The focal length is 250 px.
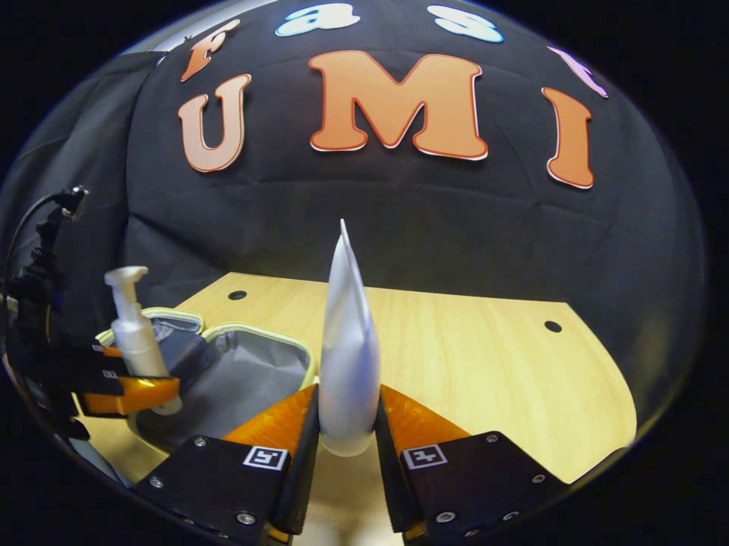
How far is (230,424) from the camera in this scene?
9.25 inches

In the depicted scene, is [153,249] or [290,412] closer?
[290,412]

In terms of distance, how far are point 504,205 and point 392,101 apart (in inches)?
13.08

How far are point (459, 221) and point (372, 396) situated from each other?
0.48 metres

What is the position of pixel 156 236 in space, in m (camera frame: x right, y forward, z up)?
(-0.696, 0.599, 0.149)

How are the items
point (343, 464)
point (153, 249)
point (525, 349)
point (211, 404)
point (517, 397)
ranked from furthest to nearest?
point (153, 249)
point (525, 349)
point (517, 397)
point (211, 404)
point (343, 464)

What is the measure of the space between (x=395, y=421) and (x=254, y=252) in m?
0.65

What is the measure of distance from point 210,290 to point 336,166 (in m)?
0.52

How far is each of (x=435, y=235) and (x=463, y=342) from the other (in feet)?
0.88

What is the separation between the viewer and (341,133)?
42.3cm

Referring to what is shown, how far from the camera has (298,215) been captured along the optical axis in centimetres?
55.3

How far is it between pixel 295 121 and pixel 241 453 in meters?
0.58

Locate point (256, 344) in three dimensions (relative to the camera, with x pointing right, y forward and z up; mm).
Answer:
(-180, 367, -136)

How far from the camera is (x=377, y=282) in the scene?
63.6 centimetres

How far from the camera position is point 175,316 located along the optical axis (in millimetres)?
373

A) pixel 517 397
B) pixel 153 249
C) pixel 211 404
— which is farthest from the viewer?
pixel 153 249

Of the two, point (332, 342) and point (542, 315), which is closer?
point (332, 342)

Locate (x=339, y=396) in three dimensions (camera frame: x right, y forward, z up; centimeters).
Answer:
(-1.0, 9.5, -6.2)

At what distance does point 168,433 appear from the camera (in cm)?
17.8

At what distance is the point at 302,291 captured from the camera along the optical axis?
0.62 m

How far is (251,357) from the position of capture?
36.5cm

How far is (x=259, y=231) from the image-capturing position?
1.955ft

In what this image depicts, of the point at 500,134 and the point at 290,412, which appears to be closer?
the point at 290,412
